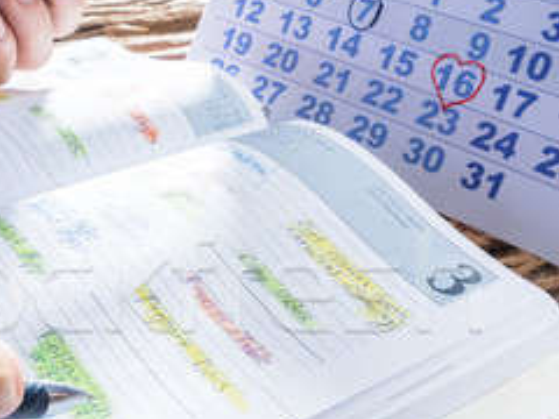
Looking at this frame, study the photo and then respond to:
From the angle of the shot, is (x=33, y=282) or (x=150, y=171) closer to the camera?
(x=33, y=282)

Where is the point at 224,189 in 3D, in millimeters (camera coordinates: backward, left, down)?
(-355, 24, -8)

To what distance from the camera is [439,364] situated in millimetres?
291

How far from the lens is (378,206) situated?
1.19 feet

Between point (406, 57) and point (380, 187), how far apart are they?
0.11m

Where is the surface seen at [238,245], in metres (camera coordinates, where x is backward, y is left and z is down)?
(-0.32, 0.02, 0.01)

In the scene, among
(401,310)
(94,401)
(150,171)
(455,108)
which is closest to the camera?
(94,401)

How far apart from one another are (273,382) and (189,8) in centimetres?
42

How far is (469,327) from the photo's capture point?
0.31m

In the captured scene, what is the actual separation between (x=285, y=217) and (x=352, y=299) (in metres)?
0.05

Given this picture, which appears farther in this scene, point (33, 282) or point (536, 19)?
point (536, 19)

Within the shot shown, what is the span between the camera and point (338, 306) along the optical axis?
0.31 m

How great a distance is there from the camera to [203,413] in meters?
0.25

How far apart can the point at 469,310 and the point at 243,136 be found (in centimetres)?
15

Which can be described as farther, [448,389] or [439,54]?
[439,54]

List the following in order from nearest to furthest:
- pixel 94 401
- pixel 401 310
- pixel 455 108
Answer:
1. pixel 94 401
2. pixel 401 310
3. pixel 455 108

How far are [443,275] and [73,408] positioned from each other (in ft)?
0.52

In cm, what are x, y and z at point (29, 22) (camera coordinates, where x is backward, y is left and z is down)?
(-45, 14, -10)

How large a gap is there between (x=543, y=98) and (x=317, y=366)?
8.0 inches

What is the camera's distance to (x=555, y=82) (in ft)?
1.35

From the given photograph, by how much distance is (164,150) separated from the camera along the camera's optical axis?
404 mm

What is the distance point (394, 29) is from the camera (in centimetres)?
46

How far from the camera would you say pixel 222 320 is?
0.29 m
